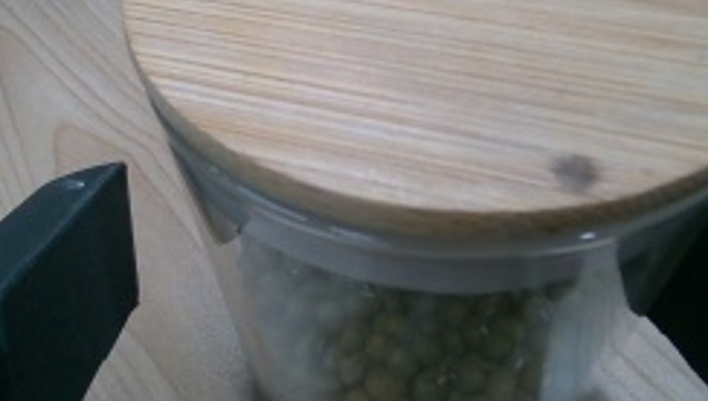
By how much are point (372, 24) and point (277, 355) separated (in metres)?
0.044

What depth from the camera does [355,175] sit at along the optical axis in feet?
0.198

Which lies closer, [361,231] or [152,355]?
[361,231]

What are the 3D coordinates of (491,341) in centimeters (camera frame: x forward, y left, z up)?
(6.5, -1.4, -1.4)

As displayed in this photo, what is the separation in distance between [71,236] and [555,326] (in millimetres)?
58

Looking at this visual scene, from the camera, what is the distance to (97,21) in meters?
0.188

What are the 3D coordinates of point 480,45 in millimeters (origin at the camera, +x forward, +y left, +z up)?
(71, -14, 18)

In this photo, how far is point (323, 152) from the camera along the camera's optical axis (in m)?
0.062

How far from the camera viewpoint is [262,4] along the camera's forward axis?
7.7 centimetres

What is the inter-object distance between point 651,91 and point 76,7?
0.183m

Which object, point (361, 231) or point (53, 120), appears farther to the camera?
point (53, 120)

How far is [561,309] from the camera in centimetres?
7.5

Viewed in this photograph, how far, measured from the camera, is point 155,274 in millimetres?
153

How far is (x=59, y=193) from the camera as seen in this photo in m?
0.081

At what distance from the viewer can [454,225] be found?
0.058 metres

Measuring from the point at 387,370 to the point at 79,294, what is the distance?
0.128 ft

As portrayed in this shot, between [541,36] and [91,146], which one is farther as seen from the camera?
[91,146]

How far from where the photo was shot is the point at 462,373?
7.1 centimetres

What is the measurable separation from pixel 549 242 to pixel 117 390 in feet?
0.364

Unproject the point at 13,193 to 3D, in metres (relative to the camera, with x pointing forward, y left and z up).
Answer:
(0.152, 0.084, 0.002)

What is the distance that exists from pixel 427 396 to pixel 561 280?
0.021 m
